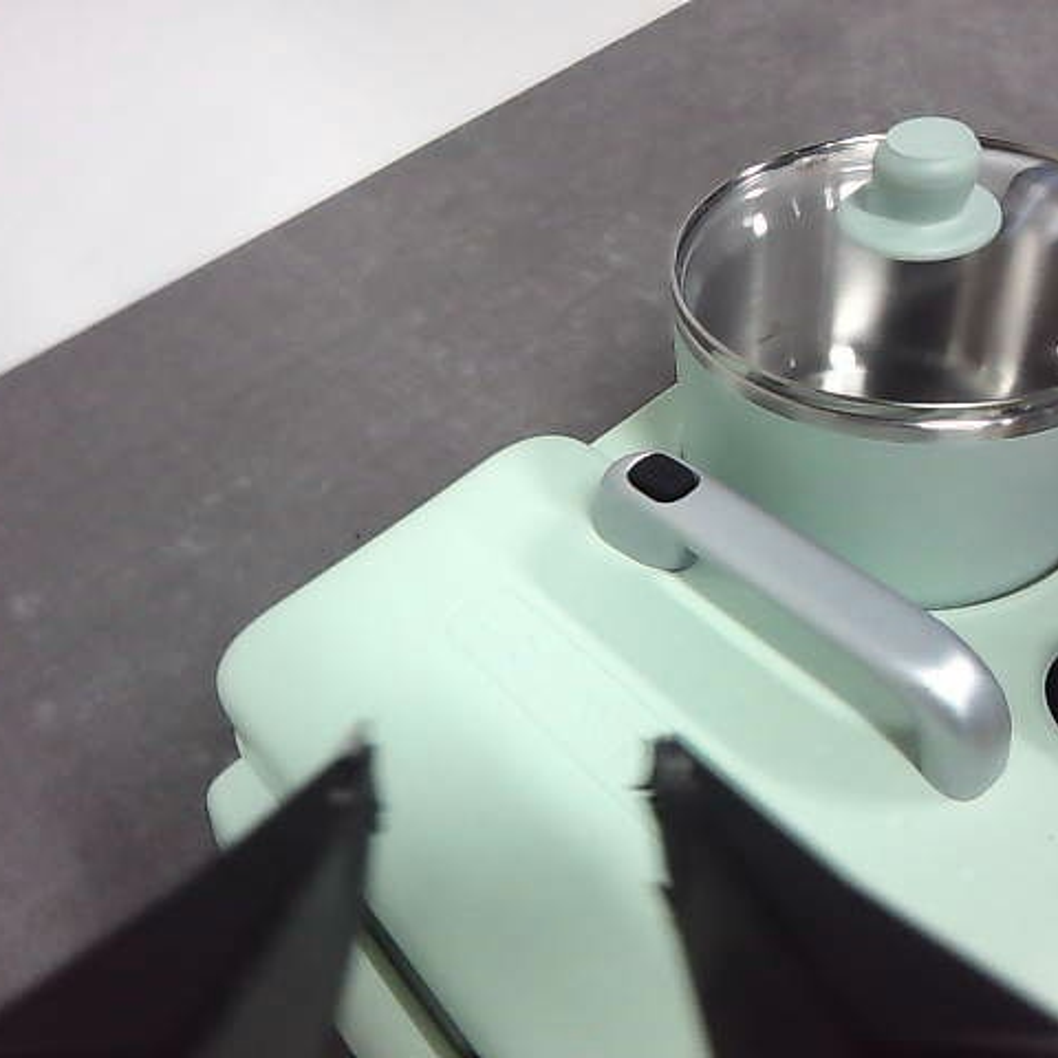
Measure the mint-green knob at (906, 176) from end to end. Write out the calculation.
Physical size ≈ 4.2 cm
Edge pixels: (891, 128), (933, 258)
Size in pixels = √((933 − 891)² + (258 − 128)²) = 137 px
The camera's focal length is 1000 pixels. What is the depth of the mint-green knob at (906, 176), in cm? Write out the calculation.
Depth = focal length × physical size ÷ size in pixels = 1000 × 4.2 ÷ 137 = 30.7 cm
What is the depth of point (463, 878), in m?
0.274
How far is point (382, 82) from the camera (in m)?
0.703
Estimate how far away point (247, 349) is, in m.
0.610
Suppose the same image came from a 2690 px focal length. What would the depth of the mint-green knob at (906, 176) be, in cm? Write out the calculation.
Depth = focal length × physical size ÷ size in pixels = 2690 × 4.2 ÷ 137 = 82.5 cm
